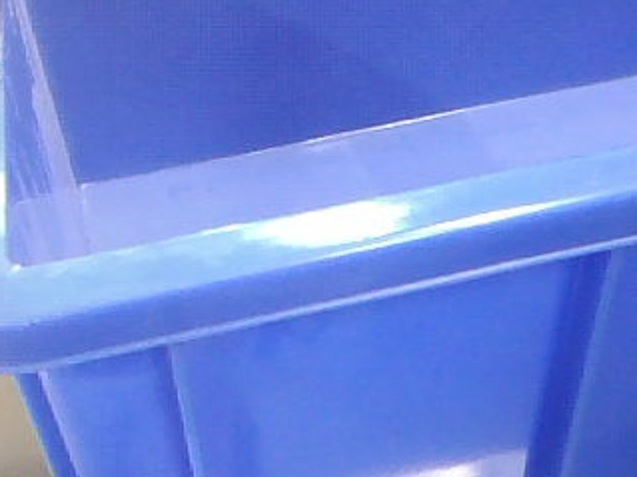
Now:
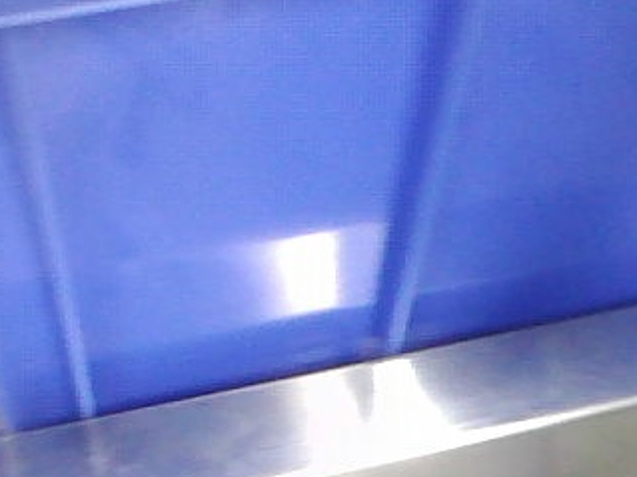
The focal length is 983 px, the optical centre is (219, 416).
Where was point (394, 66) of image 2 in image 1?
[533, 340]
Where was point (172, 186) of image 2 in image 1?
[322, 452]
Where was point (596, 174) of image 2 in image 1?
out of view
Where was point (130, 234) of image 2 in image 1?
out of view
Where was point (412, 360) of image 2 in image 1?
out of view
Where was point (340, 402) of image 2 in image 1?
out of view
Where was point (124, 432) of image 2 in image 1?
out of view
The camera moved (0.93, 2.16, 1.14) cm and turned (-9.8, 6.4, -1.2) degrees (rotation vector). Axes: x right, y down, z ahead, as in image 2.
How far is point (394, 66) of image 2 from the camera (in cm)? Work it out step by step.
In image 1: (533, 340)
Lens distortion: small
Without the rotation = (533, 340) rotated by (9.8, -6.4, 1.2) degrees = (426, 177)
Shift in y = 177 − 66 = 111 px
Pixels from centre = 177 − 416 = -239 px
Depth = (focal length × move down − pixels from centre × move ahead) / shift = (983 × 2.16 − (-239) × 1.14) / 111 = (2123.28 − (-272.46)) / 111 = 2395.74 / 111 = 21.6 cm
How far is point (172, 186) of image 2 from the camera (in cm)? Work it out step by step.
In image 1: (322, 452)
Lens distortion: small
Without the rotation = (322, 452) rotated by (9.8, -6.4, 1.2) degrees = (213, 284)
Shift in y = 284 − 186 = 98 px
Pixels from centre = 284 − 416 = -132 px
Depth = (focal length × move down − pixels from centre × move ahead) / shift = (983 × 2.16 − (-132) × 1.14) / 98 = (2123.28 − (-150.48)) / 98 = 2273.76 / 98 = 23.2 cm
